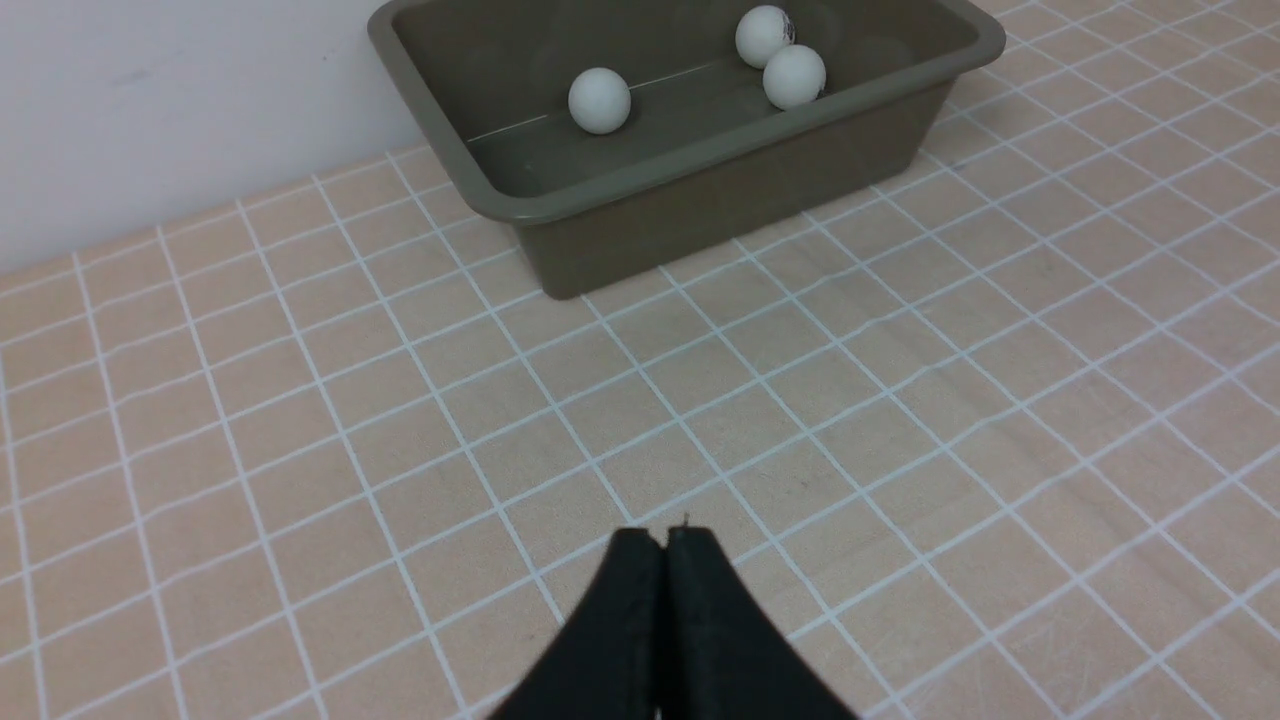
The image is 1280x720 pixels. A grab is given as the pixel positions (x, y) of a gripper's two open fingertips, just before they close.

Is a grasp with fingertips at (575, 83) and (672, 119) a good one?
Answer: No

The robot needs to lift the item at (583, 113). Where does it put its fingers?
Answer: [[565, 135], [637, 109]]

